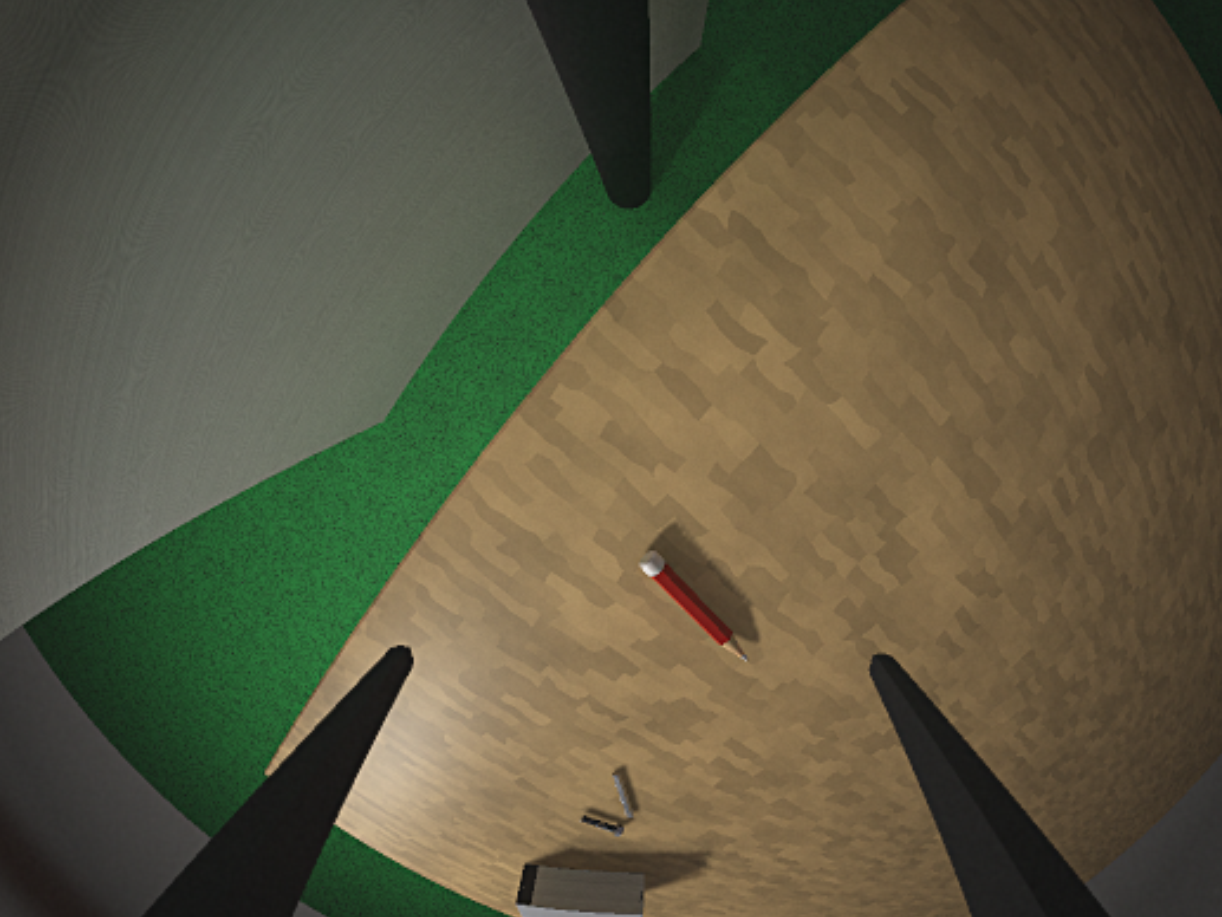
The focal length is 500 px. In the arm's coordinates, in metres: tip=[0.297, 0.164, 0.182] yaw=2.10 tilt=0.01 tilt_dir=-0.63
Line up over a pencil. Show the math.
Pencil: pixel (689, 601)
Going straight down, the gripper lands at: (648, 448)
Offset right in the image ≈ 0.021 m
Offset up in the image ≈ -0.076 m
Image right, in the arm's axes = (cos(yaw), sin(yaw)) = (cos(2.10), sin(2.10)) = (-0.505, 0.863)
Image up, in the arm's axes = (-sin(yaw), cos(yaw)) = (-0.863, -0.505)
Move = offset right * image right + offset up * image up = 0.021 * (-0.505, 0.863) + (-0.076) * (-0.863, -0.505) = (0.055, 0.057) m
Goal = tip + move = (0.297, 0.164) + (0.055, 0.057) = (0.352, 0.221) m
Distance to move = sqrt(0.055^2 + 0.057^2) = 0.079 m
Lined up before moving (within 0.02 m)? 0.079 >= 0.02, so no
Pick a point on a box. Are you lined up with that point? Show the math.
Box: pixel (582, 899)
Going straight down, the gripper lands at: (648, 448)
Offset right in the image ≈ -0.047 m
Offset up in the image ≈ -0.394 m
Image right, in the arm's axes = (cos(yaw), sin(yaw)) = (cos(2.10), sin(2.10)) = (-0.505, 0.863)
Image up, in the arm's axes = (-sin(yaw), cos(yaw)) = (-0.863, -0.505)
Move = offset right * image right + offset up * image up = -0.047 * (-0.505, 0.863) + (-0.394) * (-0.863, -0.505) = (0.364, 0.158) m
Goal = tip + move = (0.297, 0.164) + (0.364, 0.158) = (0.661, 0.322) m
Distance to move = sqrt(0.364^2 + 0.158^2) = 0.397 m
Lined up (within 0.02 m)? 0.397 >= 0.02, so no
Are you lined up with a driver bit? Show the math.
Driver bit: pixel (622, 795)
Going straight down, the gripper lands at: (648, 448)
Offset right in the image ≈ -0.013 m
Offset up in the image ≈ -0.252 m
Image right, in the arm's axes = (cos(yaw), sin(yaw)) = (cos(2.10), sin(2.10)) = (-0.505, 0.863)
Image up, in the arm's axes = (-sin(yaw), cos(yaw)) = (-0.863, -0.505)
Move = offset right * image right + offset up * image up = -0.013 * (-0.505, 0.863) + (-0.252) * (-0.863, -0.505) = (0.224, 0.116) m
Goal = tip + move = (0.297, 0.164) + (0.224, 0.116) = (0.521, 0.280) m
Distance to move = sqrt(0.224^2 + 0.116^2) = 0.252 m
Lined up (within 0.02 m)? 0.252 >= 0.02, so no
